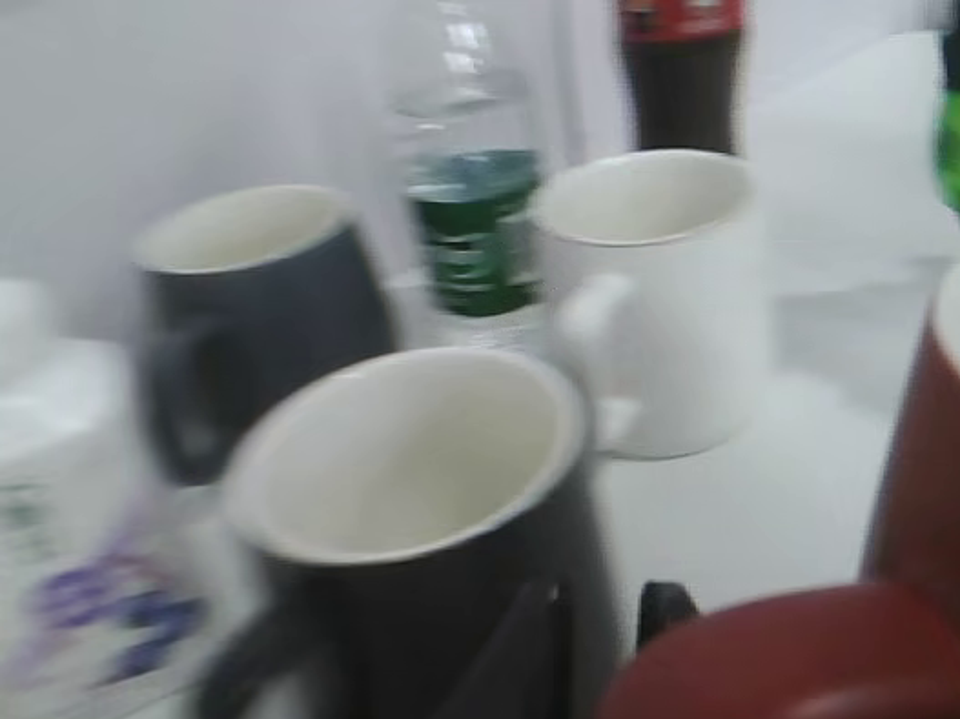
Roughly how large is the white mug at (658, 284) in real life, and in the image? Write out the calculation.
Real span ≈ 11.4 cm
Opposite edges: (637, 153), (686, 454)
Span in pixels = √((686 - 637)² + (454 - 153)²) = 305 px
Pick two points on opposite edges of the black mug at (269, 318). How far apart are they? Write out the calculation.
Real span ≈ 8.5 cm
Opposite edges: (144, 363), (375, 280)
Span in pixels = √((375 - 144)² + (363 - 280)²) = 245 px
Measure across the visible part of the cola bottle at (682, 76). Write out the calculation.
Real span ≈ 4.6 cm
Opposite edges: (629, 76), (736, 76)
Span in pixels = 736 - 629 = 107 px
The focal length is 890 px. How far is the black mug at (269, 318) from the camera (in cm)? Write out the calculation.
Distance = focal length × real span / span in pixels = 890 × 8.5 / 245 = 30.9 cm
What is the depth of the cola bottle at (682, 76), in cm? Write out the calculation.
Distance = focal length × real span / span in pixels = 890 × 4.6 / 107 = 38.3 cm
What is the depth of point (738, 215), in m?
0.282
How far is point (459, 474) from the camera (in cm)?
24.6
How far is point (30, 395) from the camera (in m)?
0.214
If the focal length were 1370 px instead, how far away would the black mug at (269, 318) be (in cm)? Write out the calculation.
Distance = focal length × real span / span in pixels = 1370 × 8.5 / 245 = 47.5 cm
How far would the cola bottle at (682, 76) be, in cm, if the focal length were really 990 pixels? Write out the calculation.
Distance = focal length × real span / span in pixels = 990 × 4.6 / 107 = 42.6 cm
